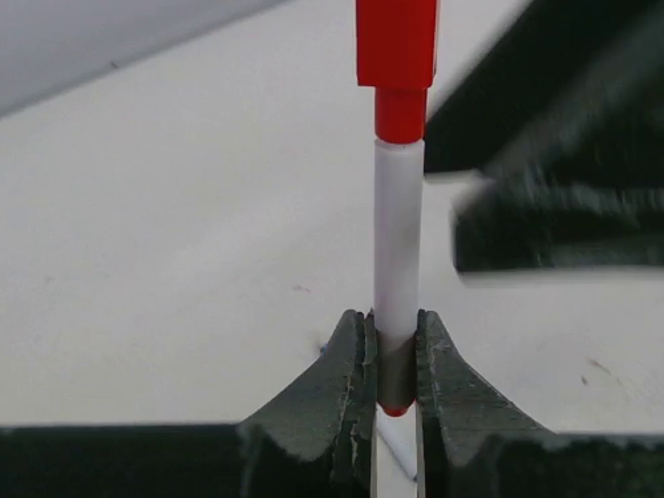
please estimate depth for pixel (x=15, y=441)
3.8 cm.
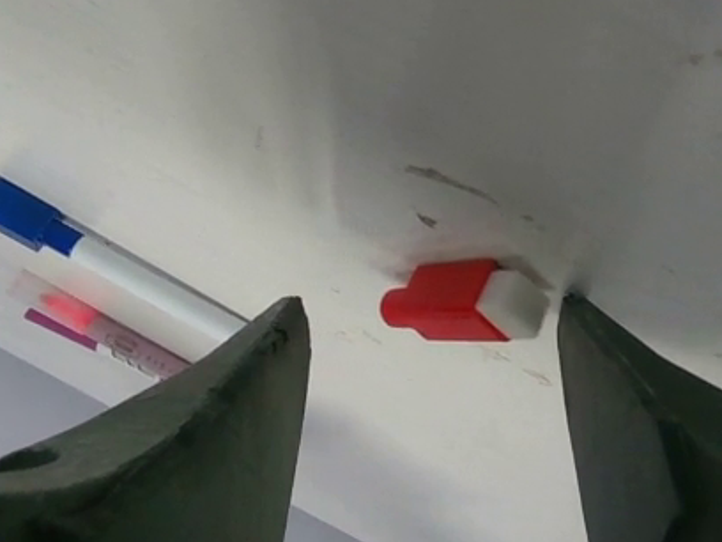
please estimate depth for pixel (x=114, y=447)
7.9 cm.
